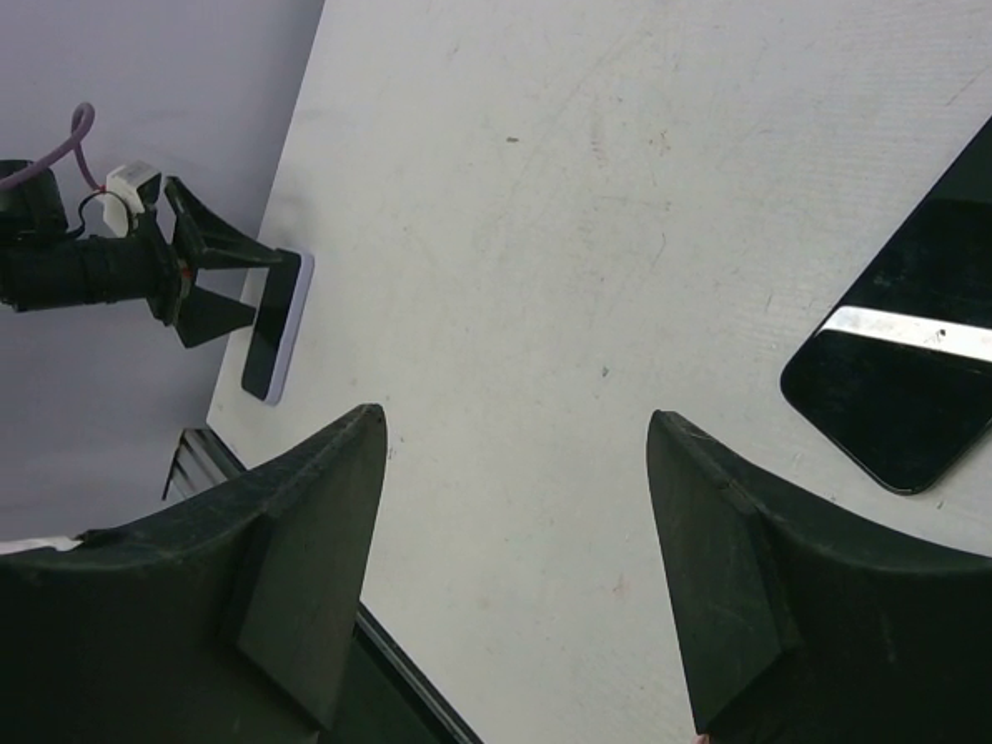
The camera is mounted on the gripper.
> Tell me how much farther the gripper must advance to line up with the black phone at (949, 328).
about 74 millimetres
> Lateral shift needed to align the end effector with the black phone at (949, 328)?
right by 156 millimetres
